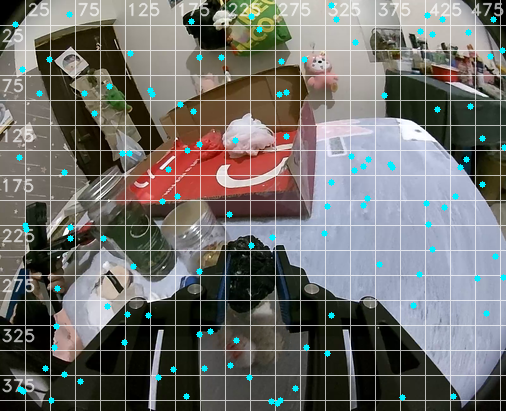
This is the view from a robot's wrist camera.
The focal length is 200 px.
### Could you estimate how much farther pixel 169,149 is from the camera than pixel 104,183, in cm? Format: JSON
{"value_cm": 32.4}

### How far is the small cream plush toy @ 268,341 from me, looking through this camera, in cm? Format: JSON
{"value_cm": 11.3}

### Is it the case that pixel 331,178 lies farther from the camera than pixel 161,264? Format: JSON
{"value": true}

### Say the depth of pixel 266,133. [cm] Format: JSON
{"value_cm": 33.9}

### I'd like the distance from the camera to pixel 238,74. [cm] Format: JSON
{"value_cm": 109.4}

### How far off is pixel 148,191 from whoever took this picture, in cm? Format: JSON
{"value_cm": 37.3}

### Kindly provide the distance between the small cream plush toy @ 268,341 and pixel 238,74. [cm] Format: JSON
{"value_cm": 136.2}

